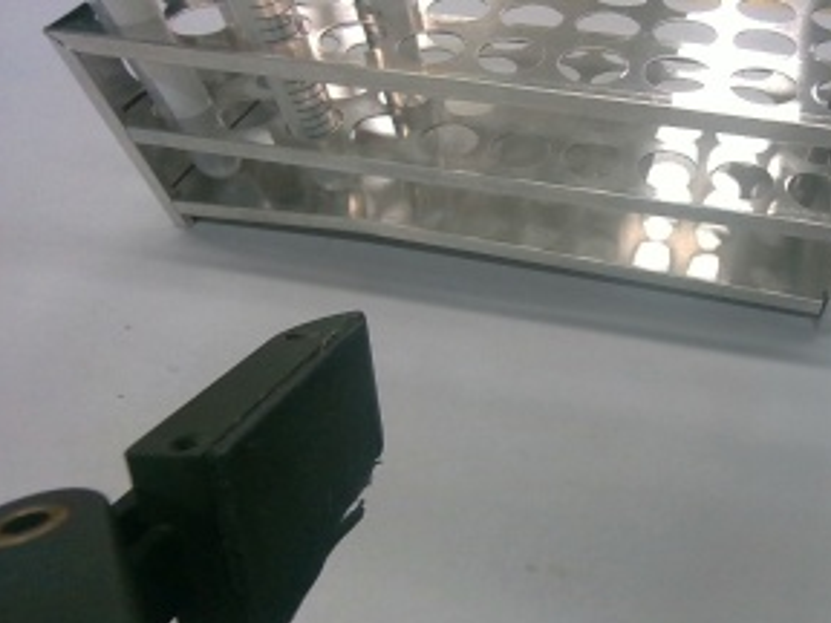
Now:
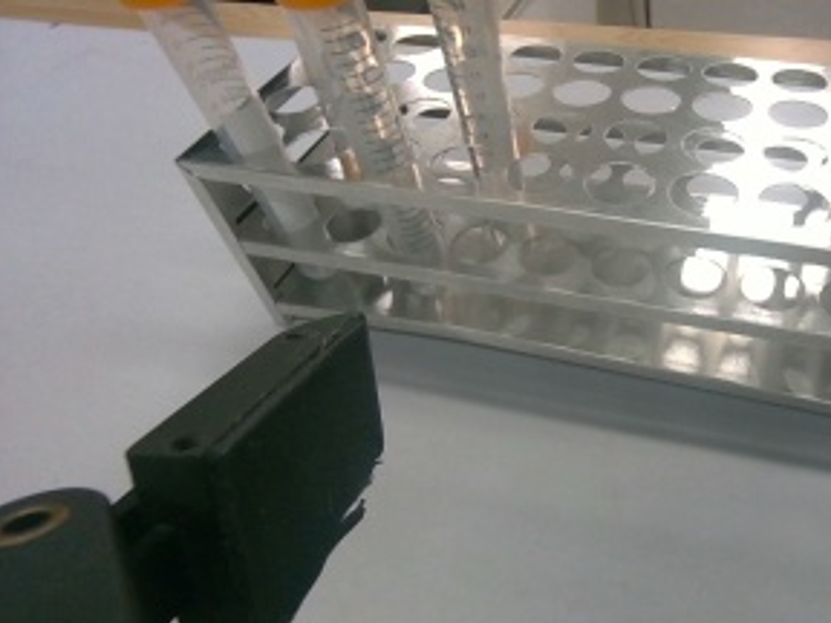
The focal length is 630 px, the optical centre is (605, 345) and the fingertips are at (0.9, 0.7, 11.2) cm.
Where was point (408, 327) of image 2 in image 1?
[316, 223]
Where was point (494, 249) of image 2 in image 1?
[398, 131]
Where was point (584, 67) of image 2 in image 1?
out of view
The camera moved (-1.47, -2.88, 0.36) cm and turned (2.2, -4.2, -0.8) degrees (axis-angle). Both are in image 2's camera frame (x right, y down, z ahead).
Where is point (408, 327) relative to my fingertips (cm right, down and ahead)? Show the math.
Same point in image 1: (316, 223)
Lens distortion: small
Corrected for the turn = (316, 223) rotated by (-2.2, 4.2, 0.8) degrees = (373, 248)
Shift in y = 248 - 327 = -79 px
Pixels from centre = 248 - 345 = -97 px
Depth = (focal length * move down - pixels from centre * move ahead) / shift = (630 * (-2.88) - (-97) * 0.36) / (-79) = (-1814.4 - (-34.92)) / (-79) = -1779.48 / (-79) = 22.5 cm
Right of the camera = (x - centre x) * depth / focal length = (408 - 605) * 22.5 / 630 = -7.0 cm
Down from the camera = (y - centre y) * depth / focal length = (327 - 345) * 22.5 / 630 = -0.6 cm
From the fingertips = (right, down, depth) - fingertips = (-7.0, -0.6, 22.5) - (0.9, 0.7, 11.2) = (-7.9, -1.3, 11.3) cm
Between the fingers? no
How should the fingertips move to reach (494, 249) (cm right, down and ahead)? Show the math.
Same point in image 1: (398, 131)
Lens distortion: small
Corrected for the turn = (398, 131) rotated by (-2.2, 4.2, 0.8) degrees = (453, 159)
Shift in y = 159 - 249 = -90 px
Pixels from centre = 159 - 345 = -186 px
Depth = (focal length * move down - pixels from centre * move ahead) / shift = (630 * (-2.88) - (-186) * 0.36) / (-90) = (-1814.4 - (-66.96)) / (-90) = -1747.44 / (-90) = 19.4 cm
Right of the camera = (x - centre x) * depth / focal length = (494 - 605) * 19.4 / 630 = -3.4 cm
Down from the camera = (y - centre y) * depth / focal length = (249 - 345) * 19.4 / 630 = -3.0 cm
From the fingertips = (right, down, depth) - fingertips = (-3.4, -3.0, 19.4) - (0.9, 0.7, 11.2) = (-4.3, -3.7, 8.2) cm
Between the fingers? no
